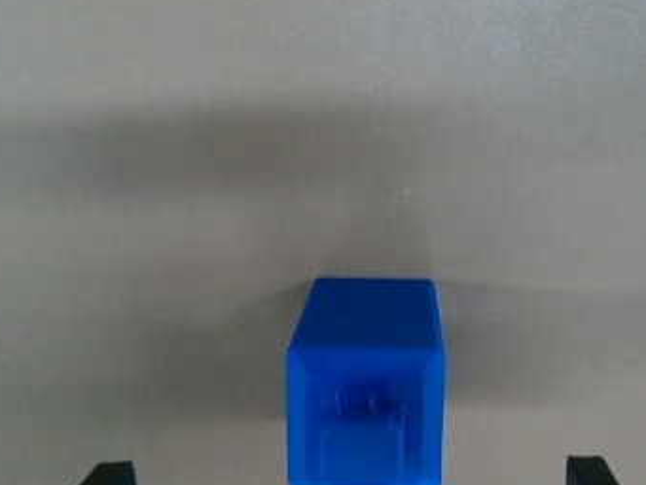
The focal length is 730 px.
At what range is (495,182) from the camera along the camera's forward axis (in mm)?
257

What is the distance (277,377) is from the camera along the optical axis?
284mm

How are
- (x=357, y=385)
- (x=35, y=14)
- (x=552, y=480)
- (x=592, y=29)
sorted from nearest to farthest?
(x=357, y=385) → (x=592, y=29) → (x=35, y=14) → (x=552, y=480)

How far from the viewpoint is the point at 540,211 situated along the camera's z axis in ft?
0.844

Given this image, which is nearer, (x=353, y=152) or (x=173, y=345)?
(x=353, y=152)

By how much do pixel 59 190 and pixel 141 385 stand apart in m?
0.079

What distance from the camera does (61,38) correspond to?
0.856 ft

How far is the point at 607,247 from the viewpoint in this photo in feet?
0.845

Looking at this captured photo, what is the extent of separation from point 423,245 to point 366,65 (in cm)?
6.8

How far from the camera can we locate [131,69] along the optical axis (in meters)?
0.261

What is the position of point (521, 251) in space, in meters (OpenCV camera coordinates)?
(0.073, 0.003, 0.262)

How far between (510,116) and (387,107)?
4.4 centimetres

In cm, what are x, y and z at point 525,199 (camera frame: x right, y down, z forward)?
(7.3, -1.5, 25.7)

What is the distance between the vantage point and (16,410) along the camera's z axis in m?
0.298

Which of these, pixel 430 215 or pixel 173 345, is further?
pixel 173 345

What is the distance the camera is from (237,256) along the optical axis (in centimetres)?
27.4

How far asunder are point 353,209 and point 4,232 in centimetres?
12.8

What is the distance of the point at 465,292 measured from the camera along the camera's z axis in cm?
26.8

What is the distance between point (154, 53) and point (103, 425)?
0.471 feet

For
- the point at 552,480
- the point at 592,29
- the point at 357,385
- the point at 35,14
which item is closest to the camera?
the point at 357,385

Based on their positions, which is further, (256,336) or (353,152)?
(256,336)

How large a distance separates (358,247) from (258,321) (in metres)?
0.047

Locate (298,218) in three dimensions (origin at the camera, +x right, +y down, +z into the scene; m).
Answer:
(-0.008, -0.009, 0.268)
